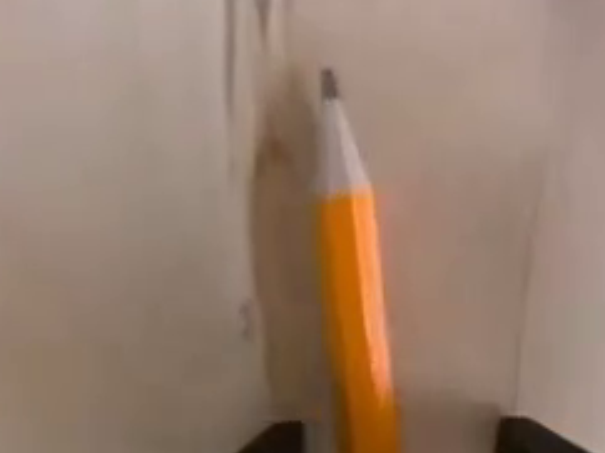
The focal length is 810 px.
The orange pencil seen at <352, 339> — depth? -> 98 mm.
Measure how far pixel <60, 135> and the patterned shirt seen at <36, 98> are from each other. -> No patterned shirt in this image.
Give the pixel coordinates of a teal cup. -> Not visible.
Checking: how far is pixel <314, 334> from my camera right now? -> 102 mm.
